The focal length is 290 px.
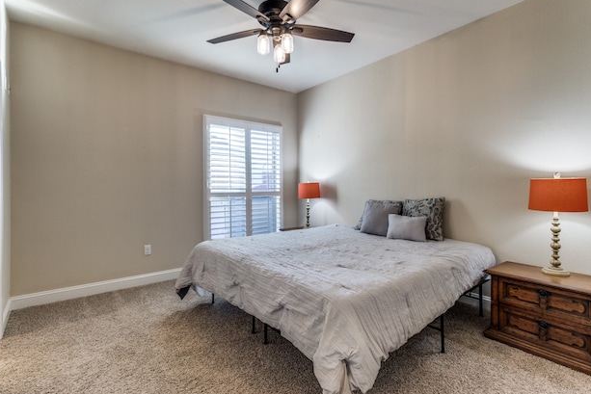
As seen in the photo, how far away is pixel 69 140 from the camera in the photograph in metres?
3.06

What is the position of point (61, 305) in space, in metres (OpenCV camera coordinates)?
(-2.30, 1.07, 2.89)

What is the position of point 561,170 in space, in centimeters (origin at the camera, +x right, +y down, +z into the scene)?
(217, -22, 234)

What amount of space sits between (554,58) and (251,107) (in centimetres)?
348

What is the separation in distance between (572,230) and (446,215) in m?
0.99

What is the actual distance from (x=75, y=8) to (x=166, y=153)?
5.22ft

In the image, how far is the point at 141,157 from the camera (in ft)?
11.5

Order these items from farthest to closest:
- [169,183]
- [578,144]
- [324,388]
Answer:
1. [169,183]
2. [578,144]
3. [324,388]

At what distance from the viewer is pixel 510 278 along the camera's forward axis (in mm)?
2157

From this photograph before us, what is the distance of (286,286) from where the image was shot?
1.75 meters

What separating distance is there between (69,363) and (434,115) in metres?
3.84

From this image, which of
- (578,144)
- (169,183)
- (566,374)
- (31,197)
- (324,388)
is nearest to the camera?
(324,388)

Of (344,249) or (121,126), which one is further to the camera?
(121,126)

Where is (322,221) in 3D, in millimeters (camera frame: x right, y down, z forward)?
(429, 380, 4571)

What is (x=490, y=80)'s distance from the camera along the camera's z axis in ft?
8.96

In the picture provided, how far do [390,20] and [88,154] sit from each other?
11.1 ft

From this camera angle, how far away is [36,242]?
2904 mm

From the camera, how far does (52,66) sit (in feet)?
9.72

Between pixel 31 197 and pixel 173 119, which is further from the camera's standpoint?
pixel 173 119

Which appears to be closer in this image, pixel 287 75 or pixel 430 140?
pixel 430 140

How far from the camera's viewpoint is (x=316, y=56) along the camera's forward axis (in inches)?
139

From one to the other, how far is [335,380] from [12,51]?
3.90m

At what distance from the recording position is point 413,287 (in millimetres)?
1784
